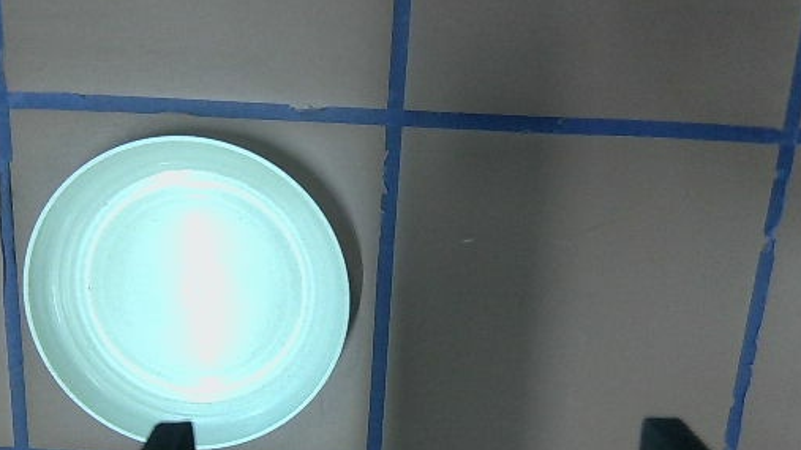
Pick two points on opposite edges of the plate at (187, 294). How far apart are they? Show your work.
Actual size ≈ 19.8 cm
Edge pixels: (24, 292), (348, 292)
Apparent size = 348 - 24 = 324 px
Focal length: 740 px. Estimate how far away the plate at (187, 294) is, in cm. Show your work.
Distance = focal length * actual size / apparent size = 740 * 19.8 / 324 = 45.2 cm
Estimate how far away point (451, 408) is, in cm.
48.9
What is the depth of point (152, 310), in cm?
46.8
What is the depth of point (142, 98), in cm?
44.2
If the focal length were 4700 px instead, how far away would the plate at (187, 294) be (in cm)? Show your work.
Distance = focal length * actual size / apparent size = 4700 * 19.8 / 324 = 287.2 cm
